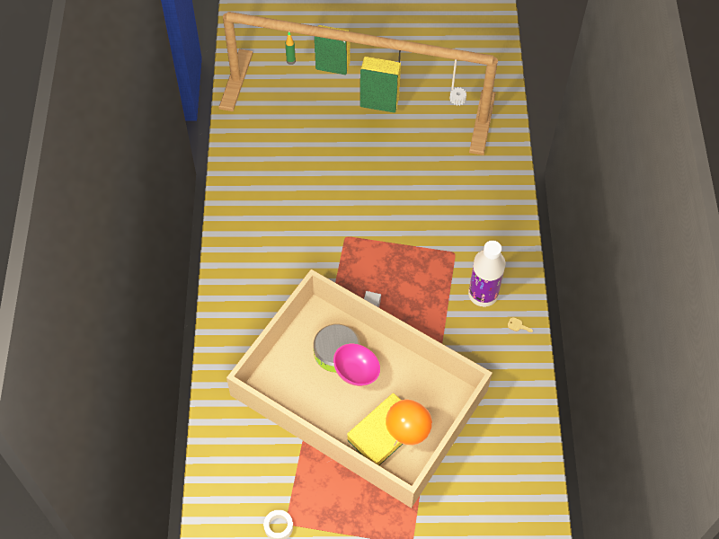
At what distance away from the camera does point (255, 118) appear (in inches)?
92.65

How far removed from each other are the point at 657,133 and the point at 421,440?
2.402 feet

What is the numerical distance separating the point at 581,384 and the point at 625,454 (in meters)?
0.456

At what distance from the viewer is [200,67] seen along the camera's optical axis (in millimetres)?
3531

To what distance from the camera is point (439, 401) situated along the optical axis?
2032 millimetres

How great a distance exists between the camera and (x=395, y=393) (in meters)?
2.039

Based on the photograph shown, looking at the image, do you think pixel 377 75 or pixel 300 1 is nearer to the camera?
pixel 377 75

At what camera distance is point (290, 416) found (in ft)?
6.356

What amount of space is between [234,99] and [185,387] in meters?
0.937

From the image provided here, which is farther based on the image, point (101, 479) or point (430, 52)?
point (430, 52)

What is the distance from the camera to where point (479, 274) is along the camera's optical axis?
2044 millimetres

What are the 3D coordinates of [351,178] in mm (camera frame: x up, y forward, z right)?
(182, 2279, -15)

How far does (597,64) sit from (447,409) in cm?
102.3

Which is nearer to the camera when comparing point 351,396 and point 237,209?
point 351,396

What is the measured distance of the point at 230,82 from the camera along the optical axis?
2.385m

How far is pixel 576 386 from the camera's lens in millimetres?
2885

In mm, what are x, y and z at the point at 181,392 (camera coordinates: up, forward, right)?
(-321, 2989, -465)
